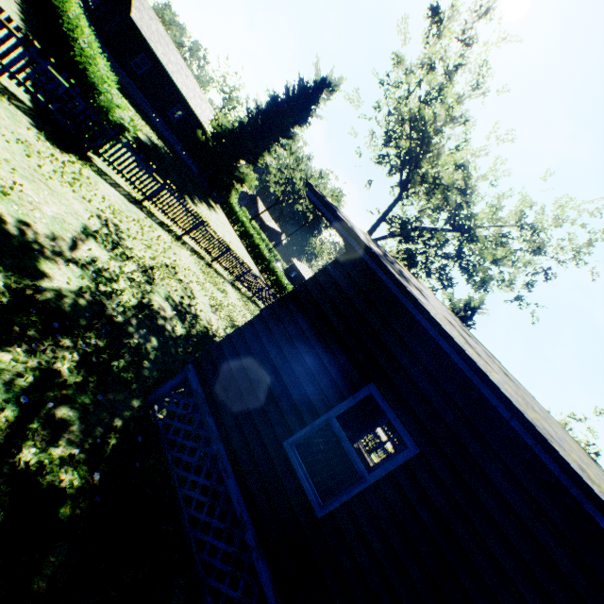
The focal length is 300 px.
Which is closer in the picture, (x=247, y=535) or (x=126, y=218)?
(x=247, y=535)

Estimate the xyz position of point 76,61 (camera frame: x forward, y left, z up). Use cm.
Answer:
(1204, 897, 957)

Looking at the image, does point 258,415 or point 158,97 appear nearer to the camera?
point 258,415

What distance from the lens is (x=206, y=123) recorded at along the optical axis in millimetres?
34469

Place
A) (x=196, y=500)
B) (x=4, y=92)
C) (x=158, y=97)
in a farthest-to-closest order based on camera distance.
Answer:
(x=158, y=97), (x=4, y=92), (x=196, y=500)

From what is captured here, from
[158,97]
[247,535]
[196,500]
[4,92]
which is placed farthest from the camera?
[158,97]

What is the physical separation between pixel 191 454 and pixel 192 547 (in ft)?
5.09

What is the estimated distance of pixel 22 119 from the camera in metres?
7.84

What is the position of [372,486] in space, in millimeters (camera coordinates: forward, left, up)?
(3904, -909, -2385)

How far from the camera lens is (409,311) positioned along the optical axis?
3.45m

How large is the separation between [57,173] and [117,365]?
5778mm

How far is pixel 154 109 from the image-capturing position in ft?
103

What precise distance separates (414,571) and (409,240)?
1800 centimetres

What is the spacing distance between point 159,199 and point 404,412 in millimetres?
12793

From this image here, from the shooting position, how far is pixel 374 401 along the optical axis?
44.7ft

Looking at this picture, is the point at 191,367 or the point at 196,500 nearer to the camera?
the point at 196,500

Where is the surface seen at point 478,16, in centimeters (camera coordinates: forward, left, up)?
(1360, -797, 1286)

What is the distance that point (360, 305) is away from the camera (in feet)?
16.1

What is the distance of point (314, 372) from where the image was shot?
471 centimetres

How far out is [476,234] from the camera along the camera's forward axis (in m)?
20.1

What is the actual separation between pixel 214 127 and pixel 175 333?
32122 millimetres

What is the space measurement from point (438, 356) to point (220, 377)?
3.47 m

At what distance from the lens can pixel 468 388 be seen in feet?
12.3
